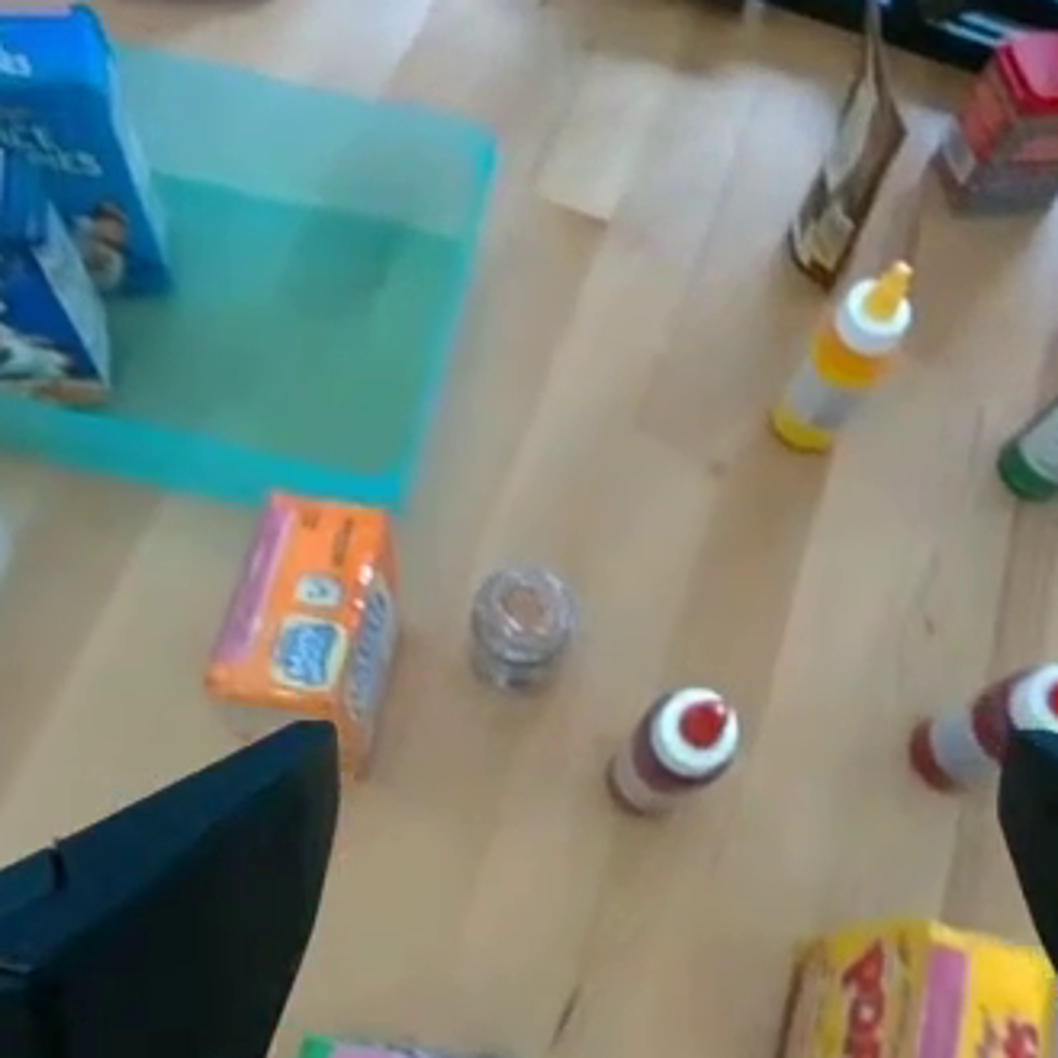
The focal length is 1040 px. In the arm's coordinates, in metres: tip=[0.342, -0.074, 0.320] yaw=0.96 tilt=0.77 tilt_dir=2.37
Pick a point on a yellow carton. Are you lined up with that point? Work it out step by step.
Yellow carton: pixel (921, 998)
Where the gripper would land if it went straight down: (473, 963)
Offset right in the picture ≈ 0.125 m
Offset up in the picture ≈ -0.016 m
Picture right, in the arm's axes = (cos(yaw), sin(yaw)) = (cos(0.96), sin(0.96)) = (0.574, 0.819)
Picture up, in the arm's axes = (-sin(yaw), cos(yaw)) = (-0.819, 0.574)
Move = offset right × picture right + offset up × picture up = 0.125 × (0.574, 0.819) + (-0.016) × (-0.819, 0.574) = (0.085, 0.093) m
Goal = tip + move = (0.342, -0.074) + (0.085, 0.093) = (0.427, 0.019) m
Length of the move = √(0.085² + 0.093²) = 0.126 m
Lined up (within 0.02 m)? 0.126 ≥ 0.02, so no
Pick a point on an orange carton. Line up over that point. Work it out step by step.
Orange carton: pixel (307, 641)
Where the gripper would land if it went straight down: (473, 963)
Offset right in the picture ≈ -0.062 m
Offset up in the picture ≈ 0.085 m
Picture right, in the arm's axes = (cos(yaw), sin(yaw)) = (cos(0.96), sin(0.96)) = (0.574, 0.819)
Picture up, in the arm's axes = (-sin(yaw), cos(yaw)) = (-0.819, 0.574)
Move = offset right × picture right + offset up × picture up = -0.062 × (0.574, 0.819) + 0.085 × (-0.819, 0.574) = (-0.105, -0.002) m
Goal = tip + move = (0.342, -0.074) + (-0.105, -0.002) = (0.237, -0.076) m
Length of the move = √((-0.105)² + (-0.002)²) = 0.105 m
Already lined up (within 0.02 m)? 0.105 ≥ 0.02, so no
